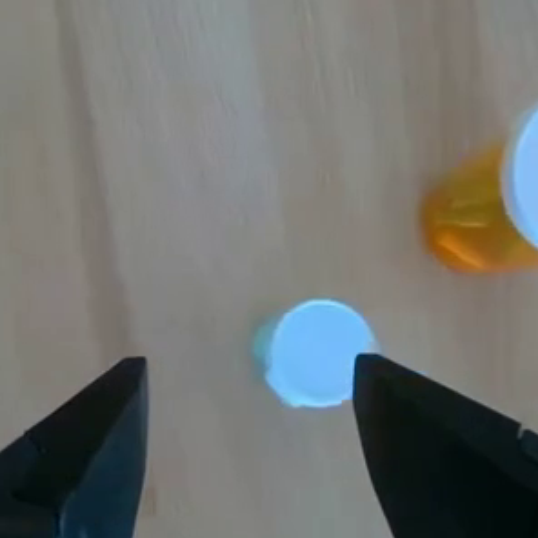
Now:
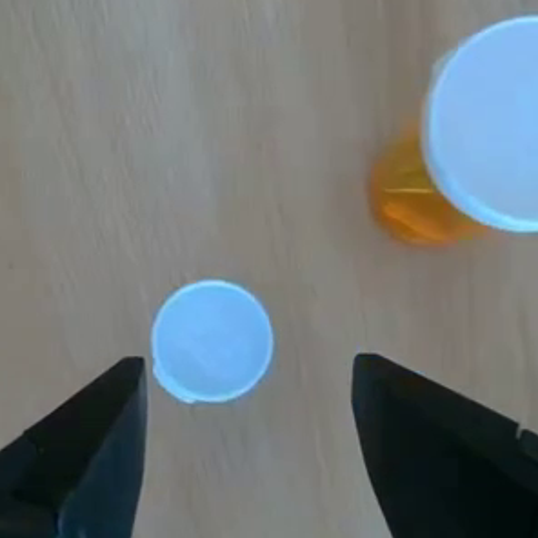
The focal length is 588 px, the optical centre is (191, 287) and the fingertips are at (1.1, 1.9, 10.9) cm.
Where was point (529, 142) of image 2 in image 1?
out of view
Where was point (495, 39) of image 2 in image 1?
out of view
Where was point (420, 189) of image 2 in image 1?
[472, 223]
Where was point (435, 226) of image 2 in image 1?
[481, 257]
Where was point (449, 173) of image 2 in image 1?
[527, 215]
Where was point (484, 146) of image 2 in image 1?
out of view
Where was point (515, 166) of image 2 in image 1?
out of view
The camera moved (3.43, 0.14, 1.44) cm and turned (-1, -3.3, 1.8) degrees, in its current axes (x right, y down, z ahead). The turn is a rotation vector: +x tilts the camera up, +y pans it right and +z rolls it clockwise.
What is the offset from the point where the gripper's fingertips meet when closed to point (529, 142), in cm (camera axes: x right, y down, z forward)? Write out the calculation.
Match in image 1: out of view, so can't triangulate
Estimated depth ~ 11.5 cm
Right of the camera = (x - centre x) * depth / focal length = (529 - 191) * 11.5 / 588 = 6.6 cm
Down from the camera = (y - centre y) * depth / focal length = (142 - 287) * 11.5 / 588 = -2.8 cm
Offset = (right, down, depth) - fingertips = (6.6, -2.8, 11.5) - (1.1, 1.9, 10.9) = (5.5, -4.7, 0.6) cm
Between the fingers? no
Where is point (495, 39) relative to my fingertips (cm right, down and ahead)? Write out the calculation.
Match in image 1: out of view, so can't triangulate
Estimated depth ~ 11.7 cm
Right of the camera = (x - centre x) * depth / focal length = (495 - 191) * 11.7 / 588 = 6.0 cm
Down from the camera = (y - centre y) * depth / focal length = (39 - 287) * 11.7 / 588 = -4.9 cm
Offset = (right, down, depth) - fingertips = (6.0, -4.9, 11.7) - (1.1, 1.9, 10.9) = (4.9, -6.8, 0.8) cm
Between the fingers? no
